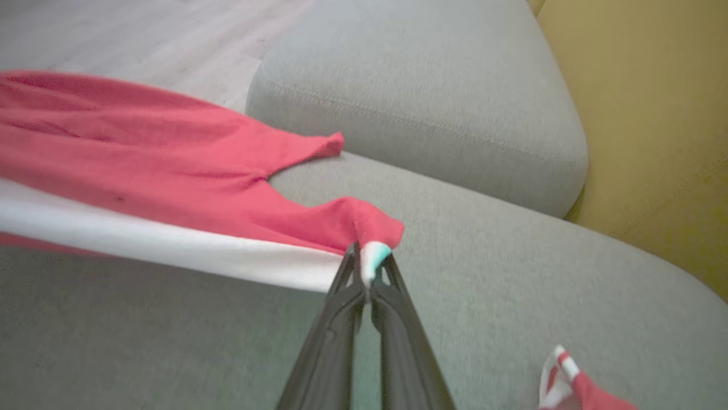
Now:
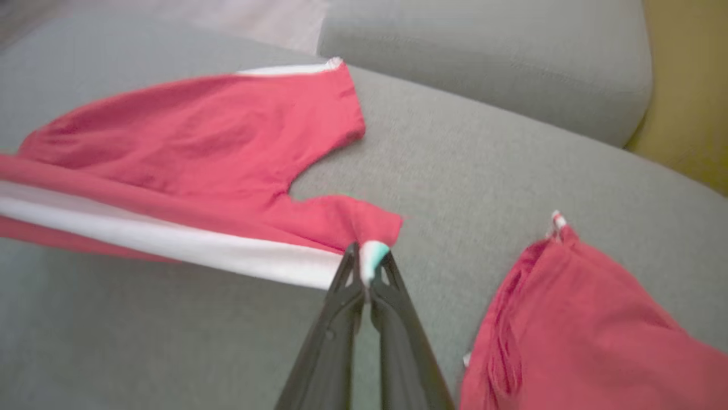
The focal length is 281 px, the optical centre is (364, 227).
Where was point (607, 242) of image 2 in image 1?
[607, 361]
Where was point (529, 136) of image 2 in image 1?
[493, 222]
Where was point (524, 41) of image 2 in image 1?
[467, 113]
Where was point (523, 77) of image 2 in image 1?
[469, 148]
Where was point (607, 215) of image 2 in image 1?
[597, 321]
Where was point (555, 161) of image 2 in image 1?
[527, 252]
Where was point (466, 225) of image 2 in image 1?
[442, 365]
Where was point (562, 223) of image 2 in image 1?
[574, 368]
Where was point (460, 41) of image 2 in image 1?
[403, 110]
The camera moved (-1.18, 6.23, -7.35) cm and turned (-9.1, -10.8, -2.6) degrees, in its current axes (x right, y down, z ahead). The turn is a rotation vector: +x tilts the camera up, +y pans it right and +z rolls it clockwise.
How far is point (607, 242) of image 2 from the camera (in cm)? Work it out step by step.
In image 1: (607, 361)
Lens distortion: too large to triangulate
Estimated depth: about 24.6 cm
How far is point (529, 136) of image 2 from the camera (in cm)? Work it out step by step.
In image 1: (493, 222)
Lens distortion: small
Without the rotation = (493, 222) rotated by (9.1, 10.8, 2.6) degrees = (568, 181)
Disparity in y = 181 - 136 = 45 px
Pixels from centre = 181 - 227 = -46 px
Depth = (focal length * move down - pixels from centre * move ahead) / disparity = (281 * 6.23 - (-46) * (-7.35)) / 45 = (1750.63 - 338.1) / 45 = 1412.53 / 45 = 31.4 cm
